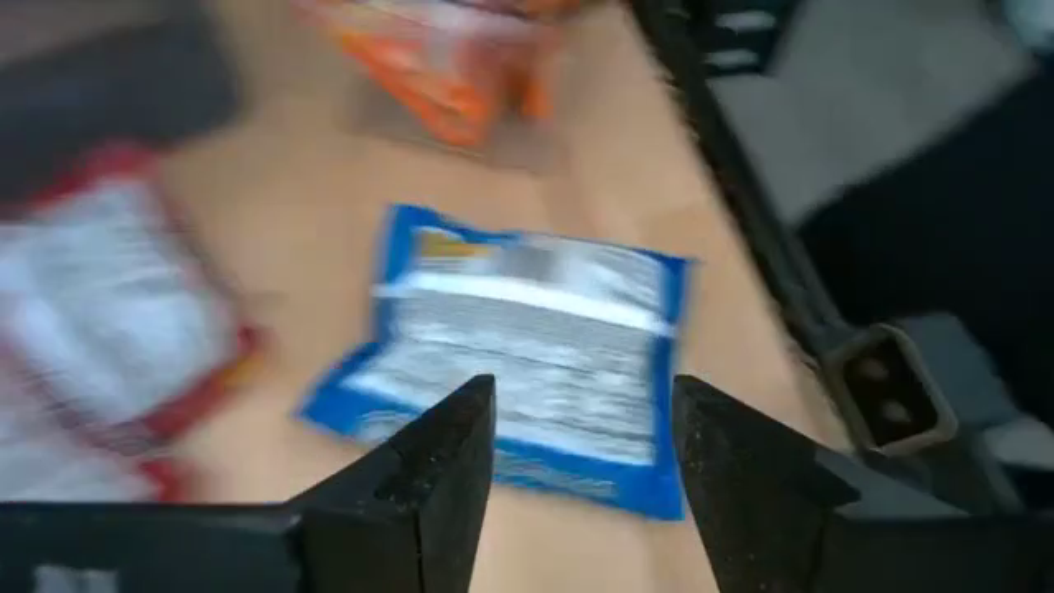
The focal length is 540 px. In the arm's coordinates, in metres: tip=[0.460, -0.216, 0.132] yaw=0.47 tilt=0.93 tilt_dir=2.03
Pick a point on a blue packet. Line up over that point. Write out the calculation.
Blue packet: pixel (526, 366)
Spot straight below the gripper: (553, 521)
Error right in the picture ≈ -0.012 m
Error up in the picture ≈ 0.052 m
Picture right, in the arm's axes = (cos(yaw), sin(yaw)) = (cos(0.47), sin(0.47)) = (0.892, 0.453)
Picture up, in the arm's axes = (-sin(yaw), cos(yaw)) = (-0.453, 0.892)
Move = error right × picture right + error up × picture up = -0.012 × (0.892, 0.453) + 0.052 × (-0.453, 0.892) = (-0.034, 0.041) m
Target = tip + move = (0.460, -0.216) + (-0.034, 0.041) = (0.426, -0.175) m
Distance to move = √((-0.034)² + 0.041²) = 0.053 m
Already lined up (within 0.02 m)? 0.053 ≥ 0.02, so no
